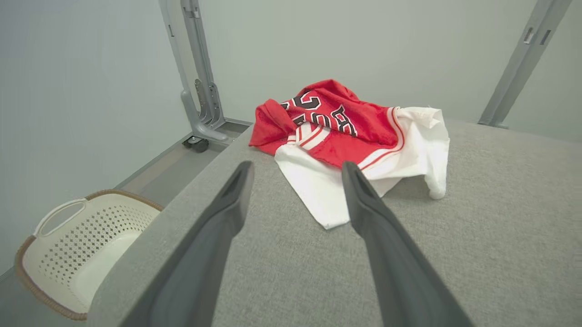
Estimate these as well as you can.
### Distance of the surface at [54, 240] from the lens?
18.4 in, roughly.

### Give a pixel on the garment, and its distance along the optical axis in inches.
[354, 136], 11.9 in

### distance camera the surface at [279, 61]
Estimated at 31.2 in.

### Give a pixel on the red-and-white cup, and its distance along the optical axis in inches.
No red-and-white cup in view, so I can't say.

